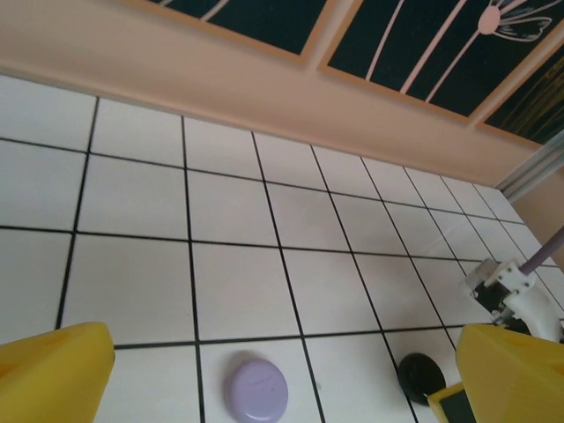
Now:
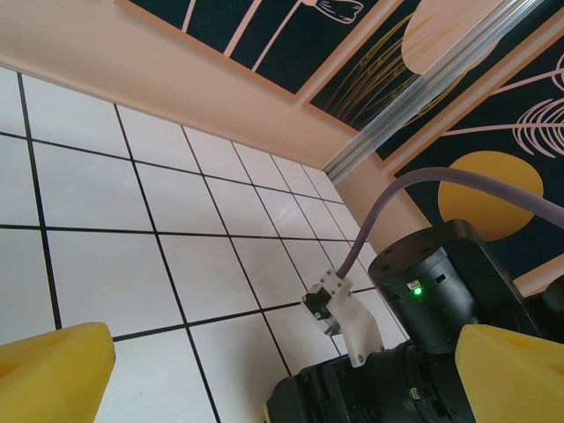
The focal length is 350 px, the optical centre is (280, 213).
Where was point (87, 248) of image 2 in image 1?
[308, 262]
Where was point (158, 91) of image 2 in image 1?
[342, 130]
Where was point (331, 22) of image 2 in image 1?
[512, 43]
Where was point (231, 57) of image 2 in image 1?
[406, 93]
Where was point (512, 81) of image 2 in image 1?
out of view
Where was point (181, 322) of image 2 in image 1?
[378, 327]
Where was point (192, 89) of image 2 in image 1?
[370, 125]
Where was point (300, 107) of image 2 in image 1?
[473, 128]
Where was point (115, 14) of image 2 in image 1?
[317, 77]
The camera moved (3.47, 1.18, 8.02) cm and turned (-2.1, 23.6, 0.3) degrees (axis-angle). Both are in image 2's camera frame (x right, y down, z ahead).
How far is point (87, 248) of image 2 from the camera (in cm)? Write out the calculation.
In image 1: (308, 262)
Lens distortion: small
With the camera's turn undone = (308, 262) rotated by (2.1, -23.6, -0.3) degrees = (160, 251)
Disparity in x = 160 - 87 = 73 px
Pixels from centre = 160 - 280 = -120 px
Depth = (focal length * move right - pixels from centre * move ahead) / disparity = (350 * 3.47 - (-120) * 8.02) / 73 = (1214.5 - (-962.4)) / 73 = 2176.9 / 73 = 29.8 cm
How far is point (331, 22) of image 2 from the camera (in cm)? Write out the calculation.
In image 1: (512, 43)
Lens distortion: small
With the camera's turn undone = (512, 43) rotated by (2.1, -23.6, -0.3) degrees = (343, 54)
Disparity in y = 54 - 22 = 32 px
Pixels from centre = 54 - 213 = -159 px
Depth = (focal length * move down - pixels from centre * move ahead) / disparity = (350 * 1.18 - (-159) * 8.02) / 32 = (413 - (-1275.18)) / 32 = 1688.18 / 32 = 52.8 cm
